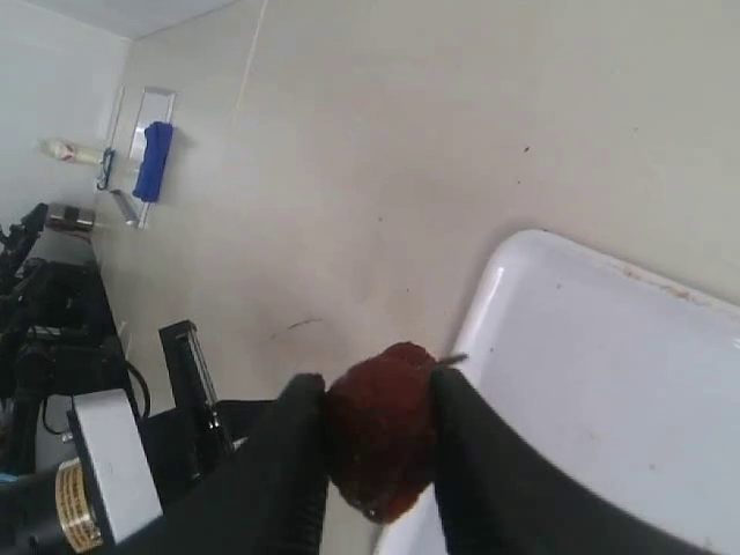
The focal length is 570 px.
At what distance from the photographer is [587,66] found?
30.4cm

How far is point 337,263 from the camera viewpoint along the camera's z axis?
0.489m

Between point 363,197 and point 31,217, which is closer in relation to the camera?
point 363,197

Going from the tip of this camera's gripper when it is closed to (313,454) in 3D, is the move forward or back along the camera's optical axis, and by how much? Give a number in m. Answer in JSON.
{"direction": "back", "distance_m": 0.021}

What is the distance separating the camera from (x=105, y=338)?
1.217 meters

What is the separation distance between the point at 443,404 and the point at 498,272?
227 millimetres

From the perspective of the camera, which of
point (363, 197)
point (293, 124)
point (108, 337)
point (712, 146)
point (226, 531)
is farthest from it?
point (108, 337)

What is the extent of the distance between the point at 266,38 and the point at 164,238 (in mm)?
442

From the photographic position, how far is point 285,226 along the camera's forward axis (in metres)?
0.597

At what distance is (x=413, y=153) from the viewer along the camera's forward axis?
1.392 ft

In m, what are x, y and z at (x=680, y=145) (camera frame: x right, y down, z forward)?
(0.138, -0.048, 0.254)

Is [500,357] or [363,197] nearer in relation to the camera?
[500,357]

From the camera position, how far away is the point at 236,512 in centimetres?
7.0

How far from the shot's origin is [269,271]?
0.606m

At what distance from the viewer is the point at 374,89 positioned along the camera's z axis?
0.492 metres

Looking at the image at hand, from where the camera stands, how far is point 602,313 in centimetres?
26.6

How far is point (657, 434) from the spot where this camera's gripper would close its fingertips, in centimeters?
17.0

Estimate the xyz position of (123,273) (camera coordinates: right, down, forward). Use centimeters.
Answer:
(-55.3, 4.2, 129.4)

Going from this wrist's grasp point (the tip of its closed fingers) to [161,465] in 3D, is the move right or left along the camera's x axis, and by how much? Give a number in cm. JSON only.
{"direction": "left", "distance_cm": 10.5}

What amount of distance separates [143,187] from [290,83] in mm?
596

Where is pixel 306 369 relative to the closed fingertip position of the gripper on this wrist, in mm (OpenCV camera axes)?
(-55, 67, 379)

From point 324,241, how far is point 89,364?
0.787 meters

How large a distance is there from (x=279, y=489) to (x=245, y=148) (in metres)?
0.711

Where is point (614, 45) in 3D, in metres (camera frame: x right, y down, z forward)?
(0.125, -0.106, 0.293)

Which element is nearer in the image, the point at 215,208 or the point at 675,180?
the point at 675,180

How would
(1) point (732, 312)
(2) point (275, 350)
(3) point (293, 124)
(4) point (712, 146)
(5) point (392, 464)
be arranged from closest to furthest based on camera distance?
1. (5) point (392, 464)
2. (1) point (732, 312)
3. (4) point (712, 146)
4. (2) point (275, 350)
5. (3) point (293, 124)

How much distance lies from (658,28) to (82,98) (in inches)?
76.23
